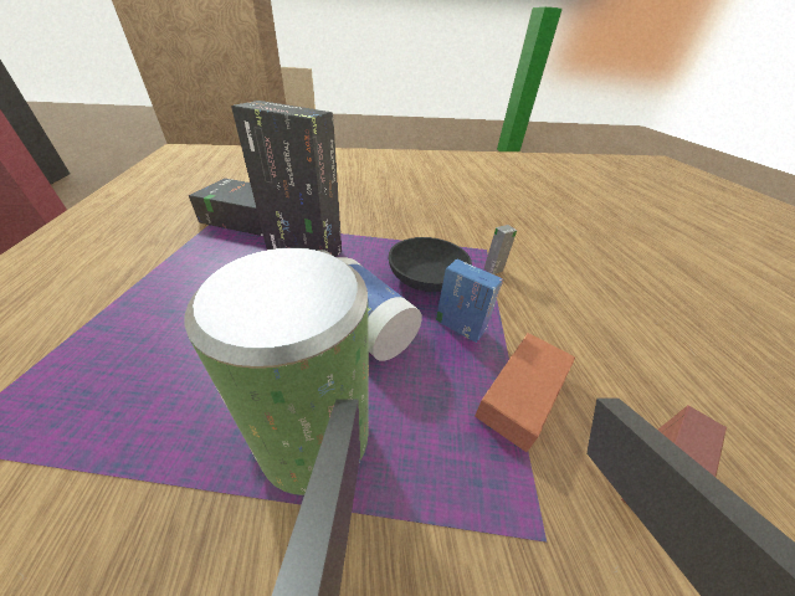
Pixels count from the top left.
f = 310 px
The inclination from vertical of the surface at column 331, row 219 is 0 degrees.
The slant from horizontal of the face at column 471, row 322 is 90 degrees.
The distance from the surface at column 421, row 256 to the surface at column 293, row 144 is 16.7 cm.
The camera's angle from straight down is 50 degrees.
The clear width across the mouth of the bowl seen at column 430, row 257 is 8.0 cm.
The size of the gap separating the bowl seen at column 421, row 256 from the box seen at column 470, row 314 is 1.0 cm.
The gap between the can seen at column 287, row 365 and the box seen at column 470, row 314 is 10.8 cm.
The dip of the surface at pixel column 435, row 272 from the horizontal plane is 0 degrees.
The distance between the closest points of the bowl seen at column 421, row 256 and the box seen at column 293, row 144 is 6.3 cm.
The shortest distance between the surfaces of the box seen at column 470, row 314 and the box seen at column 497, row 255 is 8.5 cm.
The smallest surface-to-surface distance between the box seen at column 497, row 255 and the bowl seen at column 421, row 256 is 2.8 cm.
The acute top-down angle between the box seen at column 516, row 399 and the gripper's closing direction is 51 degrees.
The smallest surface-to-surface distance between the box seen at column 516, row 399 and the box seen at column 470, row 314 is 3.1 cm.
